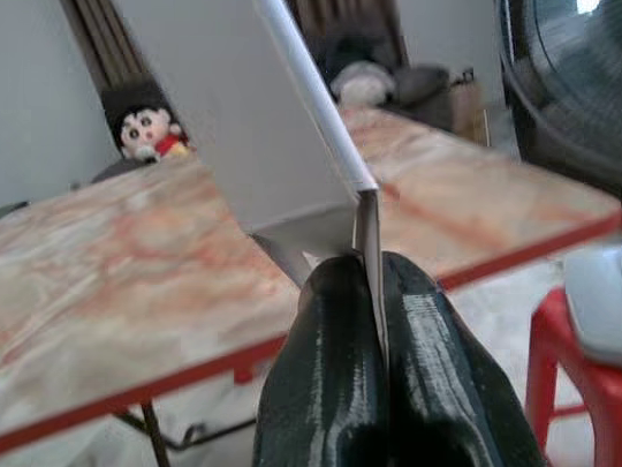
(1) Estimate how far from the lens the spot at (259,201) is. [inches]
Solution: 3.7 in
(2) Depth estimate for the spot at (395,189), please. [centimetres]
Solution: 51.7 cm
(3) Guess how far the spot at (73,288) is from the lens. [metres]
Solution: 0.527 m
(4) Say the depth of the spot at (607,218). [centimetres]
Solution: 35.0 cm
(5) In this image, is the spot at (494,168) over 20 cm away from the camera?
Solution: Yes
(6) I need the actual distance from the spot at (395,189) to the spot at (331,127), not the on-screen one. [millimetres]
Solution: 445 mm
